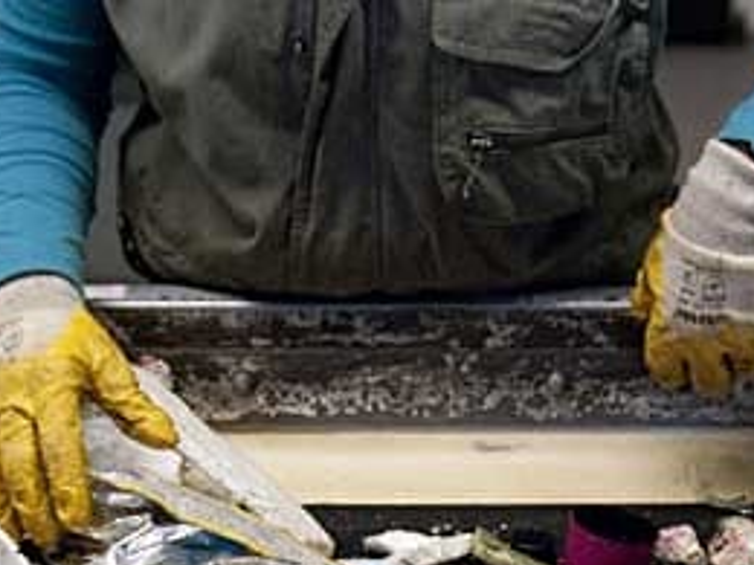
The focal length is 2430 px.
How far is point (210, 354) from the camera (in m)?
2.256
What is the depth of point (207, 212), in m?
2.293
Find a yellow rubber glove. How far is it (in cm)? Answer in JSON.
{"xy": [39, 412], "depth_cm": 202.5}
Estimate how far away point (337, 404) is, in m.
2.271
